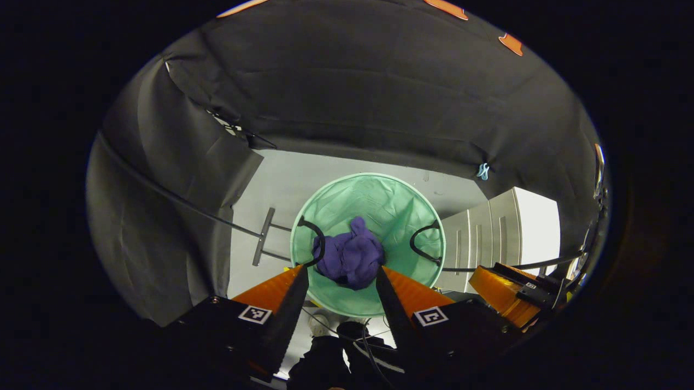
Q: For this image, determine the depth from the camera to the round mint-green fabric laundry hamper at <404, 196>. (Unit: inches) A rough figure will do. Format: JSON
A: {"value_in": 18}
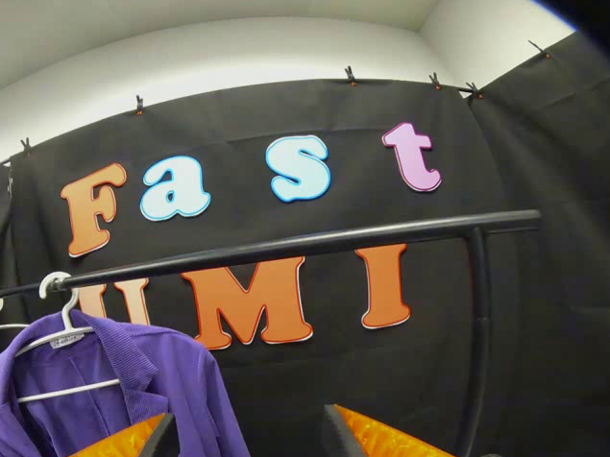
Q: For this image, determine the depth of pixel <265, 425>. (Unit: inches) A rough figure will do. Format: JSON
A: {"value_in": 32}
